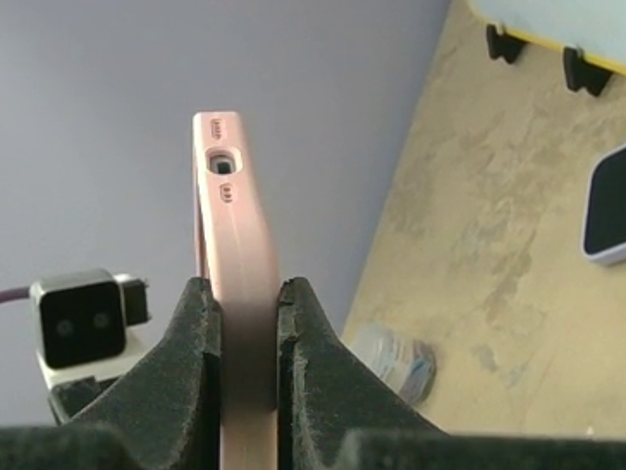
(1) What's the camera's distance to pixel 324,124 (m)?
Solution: about 0.862 m
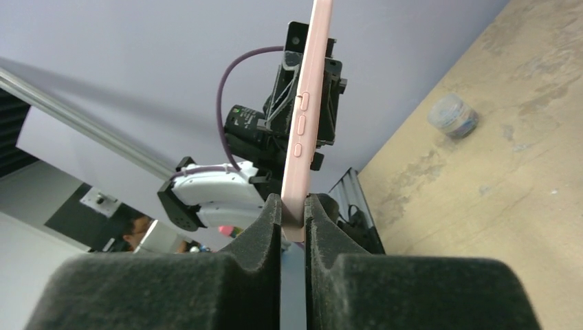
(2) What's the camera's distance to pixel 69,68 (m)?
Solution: about 0.719 m
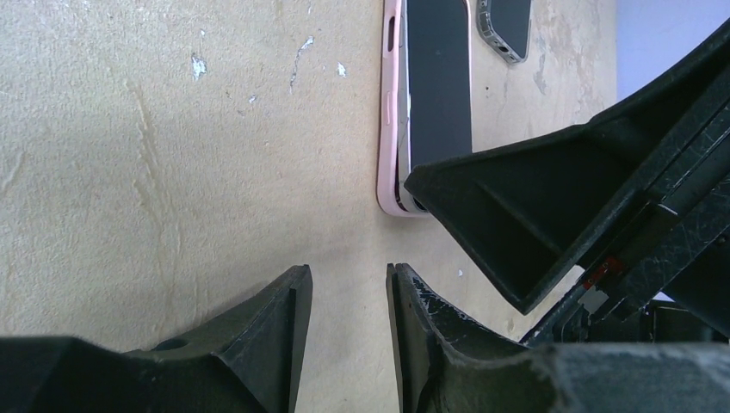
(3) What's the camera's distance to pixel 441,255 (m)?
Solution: about 0.250 m
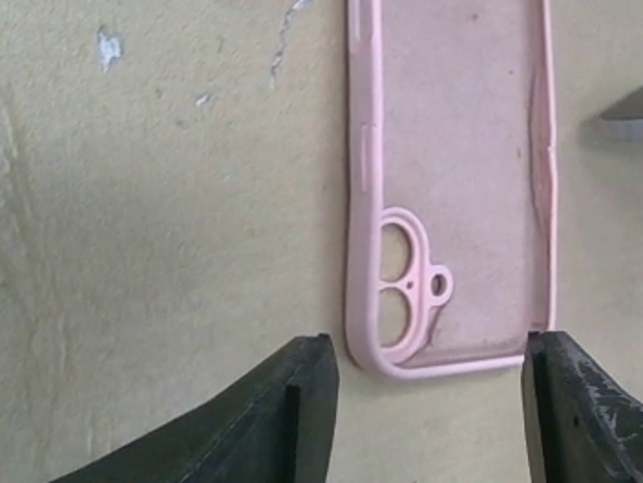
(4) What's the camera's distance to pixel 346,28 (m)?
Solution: about 0.213 m
